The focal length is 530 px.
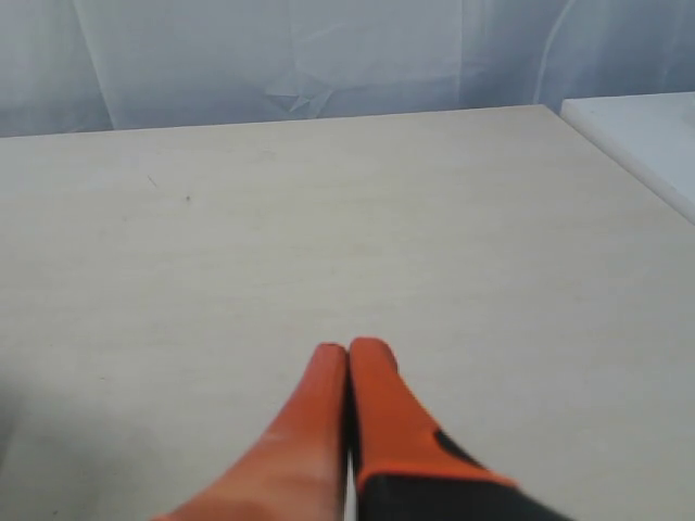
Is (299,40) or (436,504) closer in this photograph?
(436,504)

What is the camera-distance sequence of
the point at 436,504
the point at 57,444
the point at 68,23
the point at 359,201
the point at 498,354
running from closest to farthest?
1. the point at 436,504
2. the point at 57,444
3. the point at 498,354
4. the point at 359,201
5. the point at 68,23

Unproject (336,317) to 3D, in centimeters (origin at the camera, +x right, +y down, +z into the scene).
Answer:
(-0.7, 5.9, 38.9)

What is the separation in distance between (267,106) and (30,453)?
49.9 cm

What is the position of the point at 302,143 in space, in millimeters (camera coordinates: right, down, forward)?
(-51, -109, 624)

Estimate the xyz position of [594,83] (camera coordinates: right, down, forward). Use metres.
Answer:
(0.348, -0.216, 0.756)

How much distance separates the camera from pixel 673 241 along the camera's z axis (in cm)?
46.9

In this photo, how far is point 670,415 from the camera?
0.323 m

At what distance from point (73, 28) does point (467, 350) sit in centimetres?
56.2

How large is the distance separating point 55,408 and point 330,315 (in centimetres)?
18.2

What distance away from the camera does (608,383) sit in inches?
13.46

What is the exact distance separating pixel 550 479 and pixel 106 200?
0.442 m

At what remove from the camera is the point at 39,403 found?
328 millimetres

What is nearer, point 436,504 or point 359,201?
point 436,504

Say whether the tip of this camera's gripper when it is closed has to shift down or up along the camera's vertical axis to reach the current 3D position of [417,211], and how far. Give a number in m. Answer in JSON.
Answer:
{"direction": "up", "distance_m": 0.058}

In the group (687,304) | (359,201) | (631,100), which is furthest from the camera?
(631,100)

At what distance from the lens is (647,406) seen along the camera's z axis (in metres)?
0.328

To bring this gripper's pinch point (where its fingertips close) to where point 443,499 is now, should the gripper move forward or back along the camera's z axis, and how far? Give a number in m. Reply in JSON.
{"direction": "back", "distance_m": 0.058}

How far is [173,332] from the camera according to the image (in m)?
0.376

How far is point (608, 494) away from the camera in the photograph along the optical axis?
28.3 cm

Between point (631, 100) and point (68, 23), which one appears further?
point (631, 100)

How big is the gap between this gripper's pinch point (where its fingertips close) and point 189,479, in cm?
21.2

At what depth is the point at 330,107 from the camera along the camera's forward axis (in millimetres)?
714

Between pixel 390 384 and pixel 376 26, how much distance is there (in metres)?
0.636

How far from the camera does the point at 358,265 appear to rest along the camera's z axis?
1.440 ft

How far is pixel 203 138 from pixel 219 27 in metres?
0.133

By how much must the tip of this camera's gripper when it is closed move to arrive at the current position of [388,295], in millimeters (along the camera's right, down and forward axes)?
(31, 11, 289)
